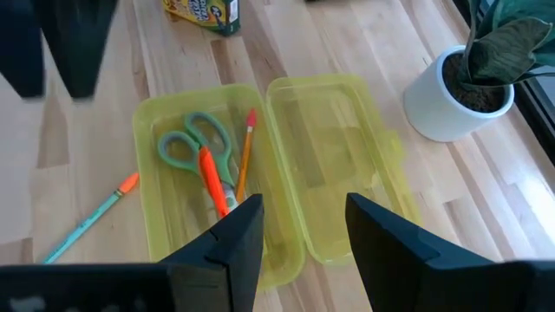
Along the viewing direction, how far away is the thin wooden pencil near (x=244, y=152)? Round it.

~0.33m

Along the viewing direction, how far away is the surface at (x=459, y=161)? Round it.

~0.37m

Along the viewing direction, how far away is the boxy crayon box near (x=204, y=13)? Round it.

~0.36m

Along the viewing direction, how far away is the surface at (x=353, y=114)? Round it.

~0.37m

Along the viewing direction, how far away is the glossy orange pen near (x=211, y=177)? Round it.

~0.29m

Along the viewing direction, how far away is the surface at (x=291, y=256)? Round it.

~0.30m

